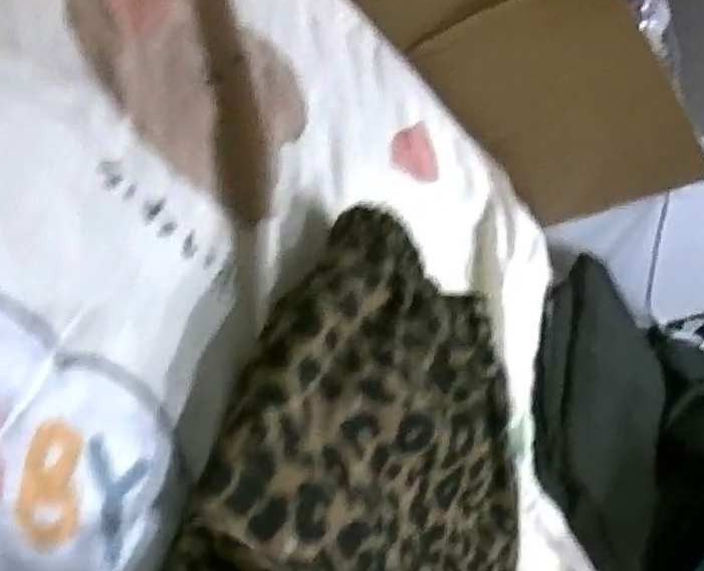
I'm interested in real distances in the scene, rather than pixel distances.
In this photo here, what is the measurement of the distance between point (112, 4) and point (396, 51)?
32.1 centimetres

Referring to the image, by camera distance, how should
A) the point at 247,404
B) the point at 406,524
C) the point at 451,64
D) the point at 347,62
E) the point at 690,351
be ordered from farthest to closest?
the point at 690,351
the point at 451,64
the point at 347,62
the point at 406,524
the point at 247,404

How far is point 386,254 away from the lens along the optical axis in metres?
0.43

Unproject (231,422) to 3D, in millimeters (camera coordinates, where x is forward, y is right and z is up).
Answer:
(323, -54, -61)

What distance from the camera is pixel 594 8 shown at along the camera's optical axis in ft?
1.93

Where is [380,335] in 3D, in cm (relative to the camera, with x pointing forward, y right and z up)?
(39.8, 1.5, -2.7)

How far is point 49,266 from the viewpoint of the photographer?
0.30 m

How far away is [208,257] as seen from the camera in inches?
14.69

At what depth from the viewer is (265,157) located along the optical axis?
419mm

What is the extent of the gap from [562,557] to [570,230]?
13.86 inches

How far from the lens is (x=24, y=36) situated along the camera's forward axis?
1.067ft

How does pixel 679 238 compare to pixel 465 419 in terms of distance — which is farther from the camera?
pixel 679 238

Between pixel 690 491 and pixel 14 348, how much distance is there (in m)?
0.78

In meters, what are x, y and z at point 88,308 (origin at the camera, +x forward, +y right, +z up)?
(0.304, -0.112, -0.006)

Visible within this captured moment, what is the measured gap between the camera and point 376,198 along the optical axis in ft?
1.74

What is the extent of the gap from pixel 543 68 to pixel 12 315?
52.7 cm

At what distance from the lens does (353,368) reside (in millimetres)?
375

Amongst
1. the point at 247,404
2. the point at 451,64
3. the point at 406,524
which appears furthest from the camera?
the point at 451,64

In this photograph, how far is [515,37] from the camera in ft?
2.08

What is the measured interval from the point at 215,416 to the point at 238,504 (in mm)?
52

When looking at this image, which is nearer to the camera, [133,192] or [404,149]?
[133,192]

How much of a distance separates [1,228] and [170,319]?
0.302ft
